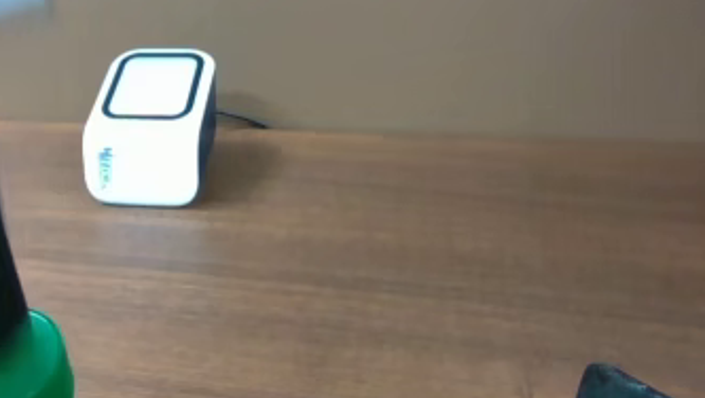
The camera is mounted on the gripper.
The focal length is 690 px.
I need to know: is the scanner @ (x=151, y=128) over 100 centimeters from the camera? nope
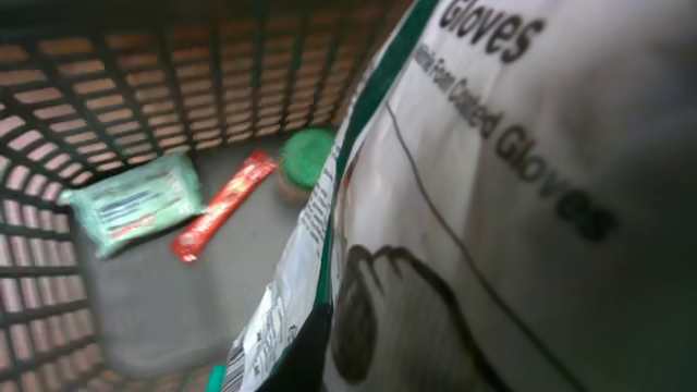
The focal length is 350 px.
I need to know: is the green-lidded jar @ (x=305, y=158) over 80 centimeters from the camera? nope
